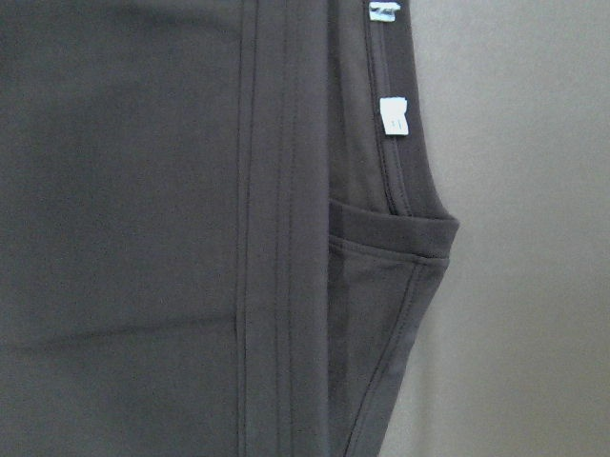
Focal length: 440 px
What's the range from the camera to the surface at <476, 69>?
21.4 cm

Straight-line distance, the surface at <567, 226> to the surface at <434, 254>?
6.9 cm

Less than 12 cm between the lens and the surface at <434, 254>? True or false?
False

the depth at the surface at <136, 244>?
19.7 cm

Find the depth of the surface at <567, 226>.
21.3 cm

